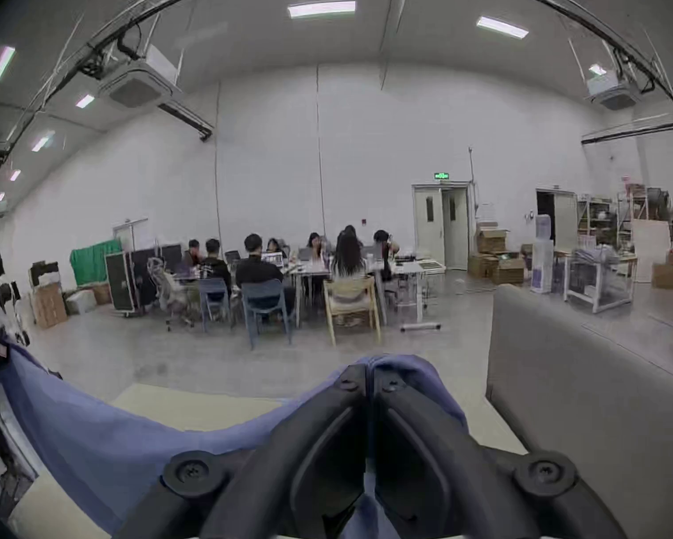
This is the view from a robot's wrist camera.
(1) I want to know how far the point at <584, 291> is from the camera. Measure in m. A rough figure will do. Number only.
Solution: 2.6
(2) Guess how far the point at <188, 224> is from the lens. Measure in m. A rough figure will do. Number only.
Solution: 5.7
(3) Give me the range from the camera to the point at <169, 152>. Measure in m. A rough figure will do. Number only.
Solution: 5.4
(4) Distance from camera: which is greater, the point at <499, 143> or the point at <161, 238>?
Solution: point at <161, 238>
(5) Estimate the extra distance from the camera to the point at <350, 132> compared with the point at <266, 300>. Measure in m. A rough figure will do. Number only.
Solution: 2.5
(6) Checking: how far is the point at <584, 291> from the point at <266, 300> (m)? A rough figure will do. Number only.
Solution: 4.6
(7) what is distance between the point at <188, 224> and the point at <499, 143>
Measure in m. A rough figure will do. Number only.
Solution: 8.2
